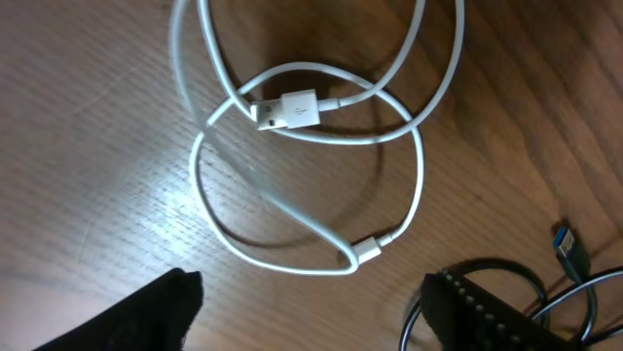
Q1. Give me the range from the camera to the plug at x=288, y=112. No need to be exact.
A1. 126 mm.

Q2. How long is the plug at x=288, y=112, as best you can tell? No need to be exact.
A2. 27 mm.

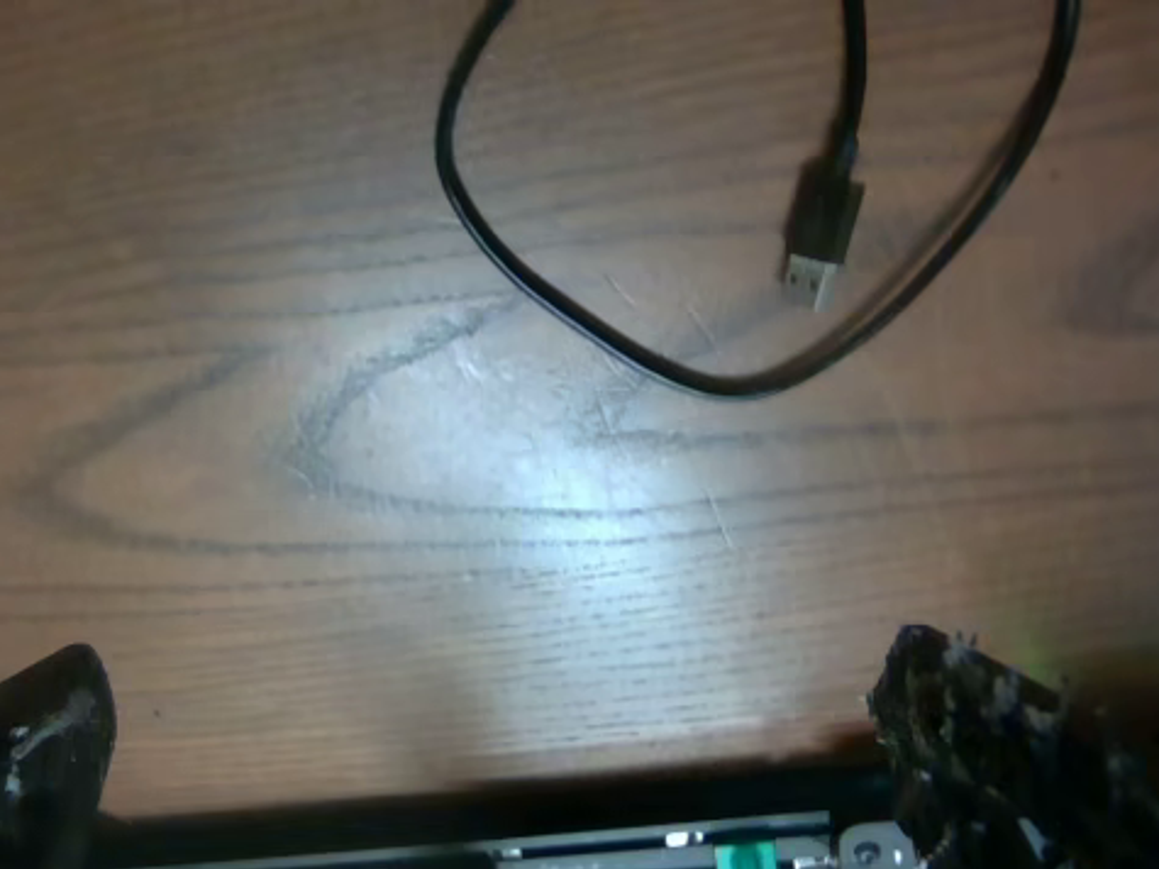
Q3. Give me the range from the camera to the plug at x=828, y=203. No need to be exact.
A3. 205 mm.

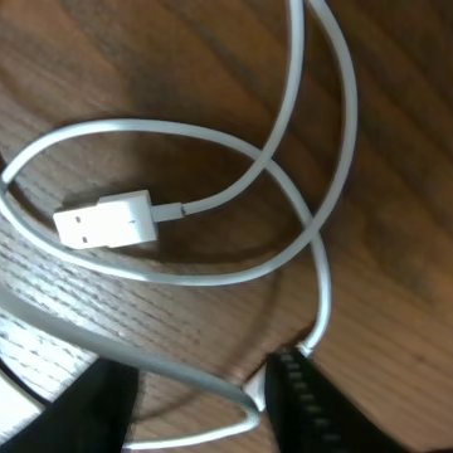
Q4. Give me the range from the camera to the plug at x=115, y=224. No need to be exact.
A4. 112 mm.

